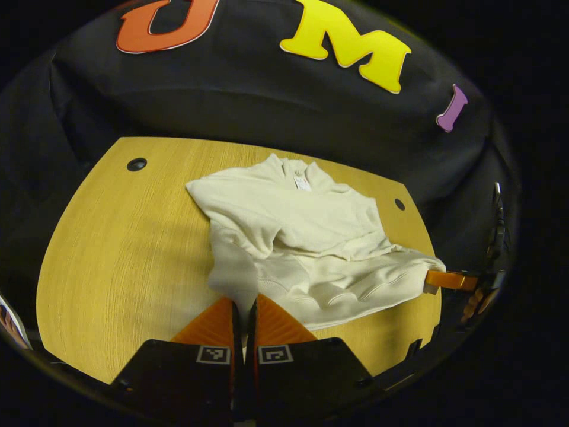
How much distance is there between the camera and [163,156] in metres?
0.355

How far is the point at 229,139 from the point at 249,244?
13.66 inches

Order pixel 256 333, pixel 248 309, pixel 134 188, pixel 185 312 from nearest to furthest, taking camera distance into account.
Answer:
pixel 256 333 → pixel 248 309 → pixel 185 312 → pixel 134 188

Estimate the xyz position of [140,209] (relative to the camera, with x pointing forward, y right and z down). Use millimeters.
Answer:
(264, -251, -9)

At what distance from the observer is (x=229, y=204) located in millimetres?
306

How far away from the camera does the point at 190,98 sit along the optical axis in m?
0.339

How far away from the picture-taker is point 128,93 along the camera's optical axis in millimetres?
268

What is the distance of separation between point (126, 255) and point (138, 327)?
0.131 meters

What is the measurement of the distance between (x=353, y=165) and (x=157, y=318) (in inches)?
25.88

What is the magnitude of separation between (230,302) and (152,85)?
54.1 centimetres

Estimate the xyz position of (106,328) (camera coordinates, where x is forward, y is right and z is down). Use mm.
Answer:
(125, -236, 191)

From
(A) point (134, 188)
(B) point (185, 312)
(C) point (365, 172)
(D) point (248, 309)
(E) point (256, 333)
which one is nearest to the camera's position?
(E) point (256, 333)

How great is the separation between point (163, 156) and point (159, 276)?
31.1 centimetres

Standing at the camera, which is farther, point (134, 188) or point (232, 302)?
point (134, 188)

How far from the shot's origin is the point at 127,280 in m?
0.189

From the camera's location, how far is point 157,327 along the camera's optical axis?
0.170m

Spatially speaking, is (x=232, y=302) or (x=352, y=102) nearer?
(x=232, y=302)

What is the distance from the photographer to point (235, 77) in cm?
31.3

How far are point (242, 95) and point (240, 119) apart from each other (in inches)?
2.92

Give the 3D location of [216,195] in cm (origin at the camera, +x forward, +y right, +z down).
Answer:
(31.5, -11.8, -3.7)

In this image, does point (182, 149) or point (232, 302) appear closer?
point (232, 302)

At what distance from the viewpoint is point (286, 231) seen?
0.974 feet

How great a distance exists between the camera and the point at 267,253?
0.904 feet
